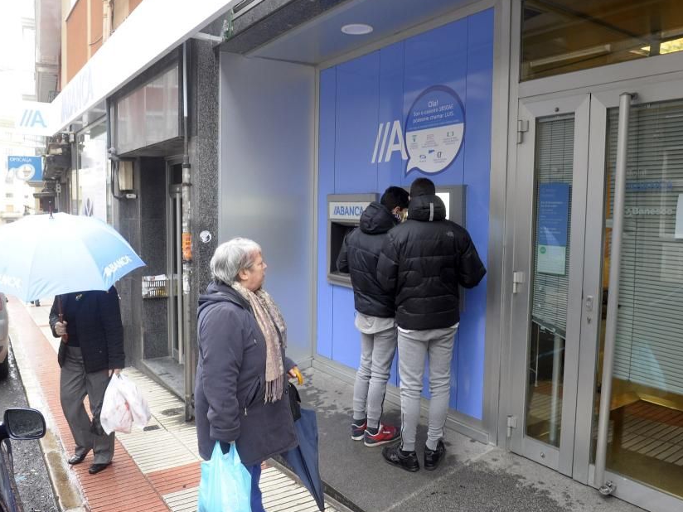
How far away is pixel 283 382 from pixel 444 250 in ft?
4.77

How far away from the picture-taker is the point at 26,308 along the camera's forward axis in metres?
14.0

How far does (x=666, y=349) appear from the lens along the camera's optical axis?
129 inches

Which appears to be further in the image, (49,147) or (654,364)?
(49,147)

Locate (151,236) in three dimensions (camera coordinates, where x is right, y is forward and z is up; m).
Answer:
(-2.39, 7.38, 0.25)

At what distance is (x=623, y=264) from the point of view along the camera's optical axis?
11.3ft

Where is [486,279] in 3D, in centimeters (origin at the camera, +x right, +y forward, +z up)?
(106, 429, -17)

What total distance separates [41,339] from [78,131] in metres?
4.01

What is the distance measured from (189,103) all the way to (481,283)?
125 inches

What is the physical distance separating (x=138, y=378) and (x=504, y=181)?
5.00 meters

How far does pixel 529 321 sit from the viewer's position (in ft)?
13.2

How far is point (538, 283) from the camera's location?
3.98 meters

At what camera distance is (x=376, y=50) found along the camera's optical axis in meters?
5.30

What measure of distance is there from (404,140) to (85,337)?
2.96 meters

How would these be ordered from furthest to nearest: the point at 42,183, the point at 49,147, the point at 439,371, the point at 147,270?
the point at 42,183 → the point at 49,147 → the point at 147,270 → the point at 439,371

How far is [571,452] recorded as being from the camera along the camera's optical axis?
3.76m

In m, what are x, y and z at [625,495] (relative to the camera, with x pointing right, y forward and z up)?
(1.68, 3.46, -1.42)

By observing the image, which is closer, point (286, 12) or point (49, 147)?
point (286, 12)

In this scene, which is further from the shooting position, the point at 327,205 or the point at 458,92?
the point at 327,205

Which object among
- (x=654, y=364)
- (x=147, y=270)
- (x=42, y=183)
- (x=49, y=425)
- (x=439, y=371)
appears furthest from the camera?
(x=42, y=183)

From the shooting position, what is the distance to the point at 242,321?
113 inches

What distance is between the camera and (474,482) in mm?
3812

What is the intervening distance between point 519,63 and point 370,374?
98.4 inches
